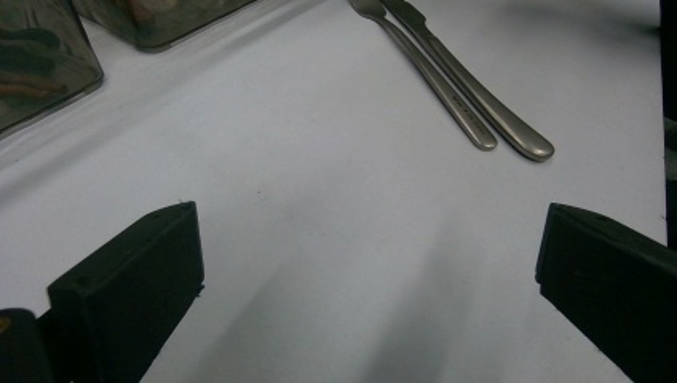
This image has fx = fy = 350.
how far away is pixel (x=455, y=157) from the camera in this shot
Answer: 0.172 meters
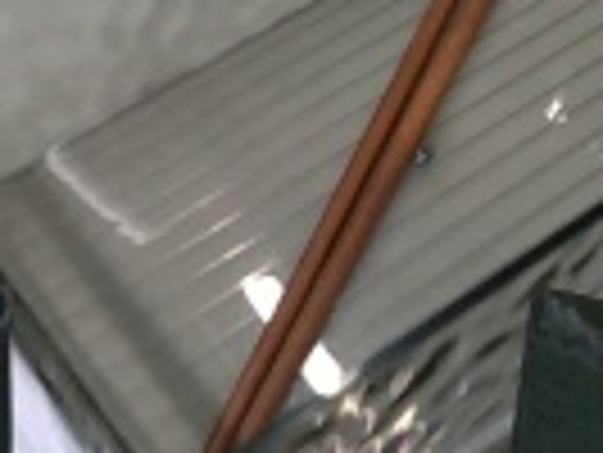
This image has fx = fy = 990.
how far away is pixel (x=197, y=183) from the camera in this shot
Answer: 0.295 meters
